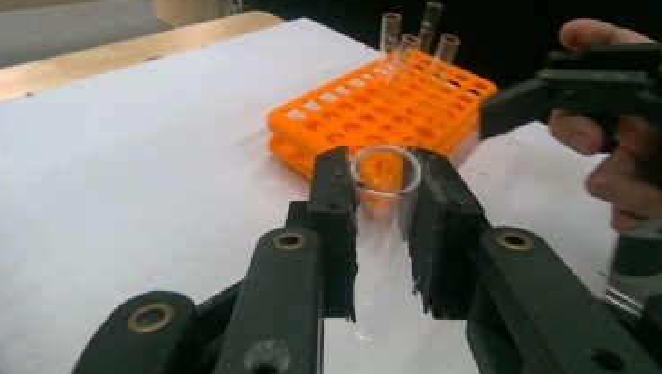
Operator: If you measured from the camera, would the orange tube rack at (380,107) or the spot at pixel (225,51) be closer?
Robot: orange tube rack at (380,107)
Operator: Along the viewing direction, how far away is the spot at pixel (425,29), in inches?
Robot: 16.0
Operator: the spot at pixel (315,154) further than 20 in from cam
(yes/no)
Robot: No.
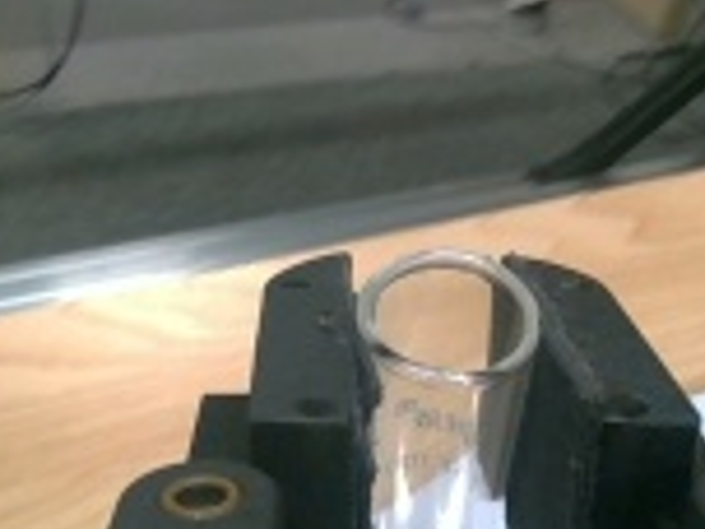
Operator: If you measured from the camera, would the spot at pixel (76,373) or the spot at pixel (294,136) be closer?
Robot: spot at pixel (76,373)
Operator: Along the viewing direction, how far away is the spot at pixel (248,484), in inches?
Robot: 2.9
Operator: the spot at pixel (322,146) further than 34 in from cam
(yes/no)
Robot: Yes.
